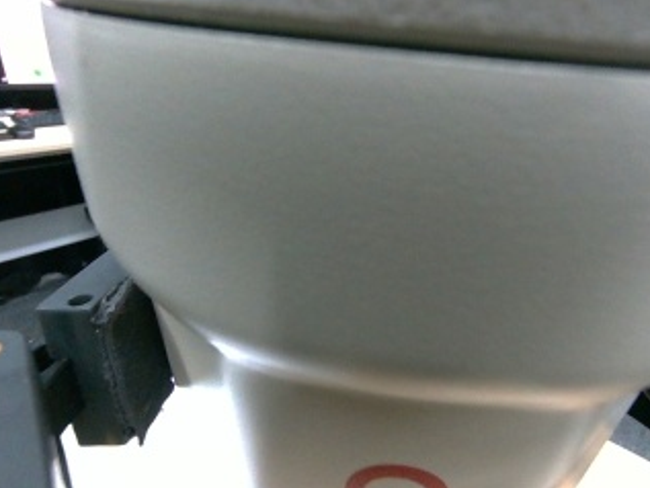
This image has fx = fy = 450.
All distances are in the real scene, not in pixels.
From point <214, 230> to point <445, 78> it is 1.1 in.
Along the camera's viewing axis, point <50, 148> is 51.4 in out.
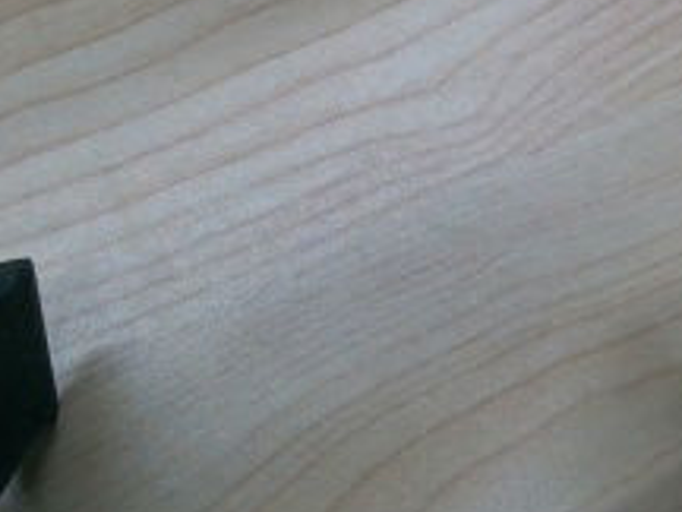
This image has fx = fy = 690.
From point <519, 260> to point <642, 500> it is 1.5 in.
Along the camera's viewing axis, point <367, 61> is 4.9 in out.
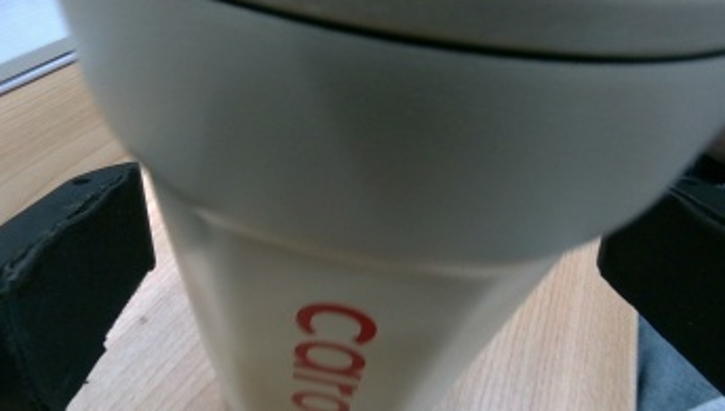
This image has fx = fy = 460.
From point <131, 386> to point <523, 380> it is 5.1 in.
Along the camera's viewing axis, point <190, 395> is 5.6 in out.
